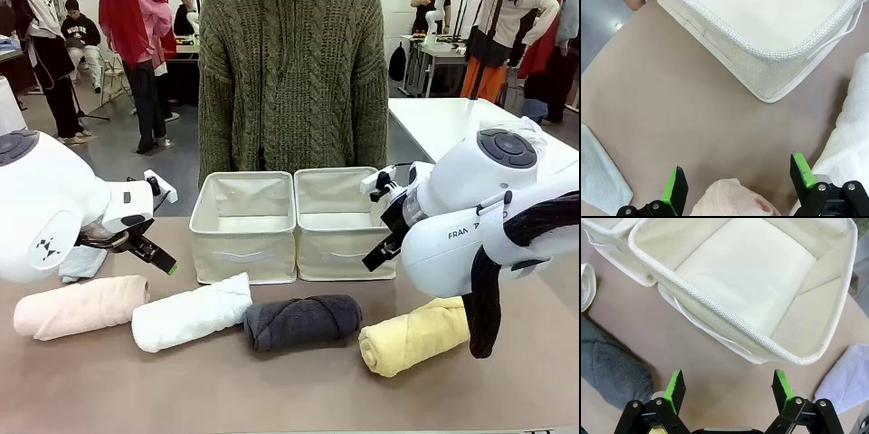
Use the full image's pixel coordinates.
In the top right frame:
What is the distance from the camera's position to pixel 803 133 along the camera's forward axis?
232 millimetres

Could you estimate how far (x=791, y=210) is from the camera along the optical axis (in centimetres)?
22.3

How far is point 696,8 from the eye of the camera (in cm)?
12.4

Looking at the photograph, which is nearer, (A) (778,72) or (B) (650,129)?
(A) (778,72)

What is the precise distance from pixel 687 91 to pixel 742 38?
6.52 inches

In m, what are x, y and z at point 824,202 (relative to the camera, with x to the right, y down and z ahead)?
(0.047, 0.044, 0.076)

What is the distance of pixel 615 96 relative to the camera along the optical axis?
0.29 m

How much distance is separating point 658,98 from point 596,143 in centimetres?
13.7

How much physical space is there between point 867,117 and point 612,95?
356mm

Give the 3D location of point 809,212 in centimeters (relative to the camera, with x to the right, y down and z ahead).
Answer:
(3.7, 4.6, 7.2)

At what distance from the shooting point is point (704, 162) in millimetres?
251

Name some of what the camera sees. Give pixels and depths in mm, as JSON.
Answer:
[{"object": "white roll", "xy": [860, 137], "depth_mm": 153}]

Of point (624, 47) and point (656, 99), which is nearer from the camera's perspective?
point (656, 99)

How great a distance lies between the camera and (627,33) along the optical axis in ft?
0.98

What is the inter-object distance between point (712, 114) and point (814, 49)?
0.16 m

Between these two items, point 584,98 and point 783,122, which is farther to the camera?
point 584,98

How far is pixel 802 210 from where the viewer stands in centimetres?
7.4

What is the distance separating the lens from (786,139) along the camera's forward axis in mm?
236
